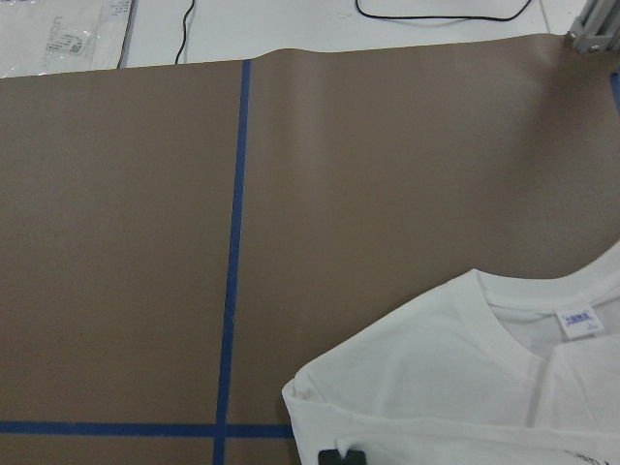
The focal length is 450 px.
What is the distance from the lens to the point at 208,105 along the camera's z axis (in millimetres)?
515

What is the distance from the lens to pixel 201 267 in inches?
17.27

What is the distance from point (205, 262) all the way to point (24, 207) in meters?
0.220

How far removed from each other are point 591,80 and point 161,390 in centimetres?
52.9

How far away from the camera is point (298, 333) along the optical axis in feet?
1.326

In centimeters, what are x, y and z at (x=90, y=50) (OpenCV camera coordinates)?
(-34.7, -29.1, 70.9)

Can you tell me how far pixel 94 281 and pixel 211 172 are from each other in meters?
0.160

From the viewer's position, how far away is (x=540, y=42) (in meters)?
0.498

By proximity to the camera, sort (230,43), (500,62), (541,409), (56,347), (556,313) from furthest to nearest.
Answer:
(230,43), (500,62), (56,347), (556,313), (541,409)

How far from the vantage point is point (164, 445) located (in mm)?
380

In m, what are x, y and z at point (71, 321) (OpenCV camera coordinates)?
(-0.230, 0.083, 0.432)

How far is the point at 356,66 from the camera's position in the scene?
1.685 ft

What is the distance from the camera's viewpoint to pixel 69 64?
2.303 feet

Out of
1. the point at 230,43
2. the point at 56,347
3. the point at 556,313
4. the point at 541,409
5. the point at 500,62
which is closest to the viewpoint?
the point at 541,409

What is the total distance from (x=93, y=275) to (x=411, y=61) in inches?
16.14

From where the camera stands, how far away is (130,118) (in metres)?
0.519

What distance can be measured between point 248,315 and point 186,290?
67 mm

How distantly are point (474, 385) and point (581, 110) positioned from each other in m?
0.303

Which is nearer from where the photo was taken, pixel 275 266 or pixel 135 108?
pixel 275 266

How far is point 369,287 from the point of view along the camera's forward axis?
414mm

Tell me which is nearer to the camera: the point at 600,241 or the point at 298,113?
the point at 600,241

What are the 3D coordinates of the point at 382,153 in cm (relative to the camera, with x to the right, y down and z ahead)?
(7.4, -8.5, 46.7)

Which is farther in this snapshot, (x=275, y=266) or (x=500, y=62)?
(x=500, y=62)
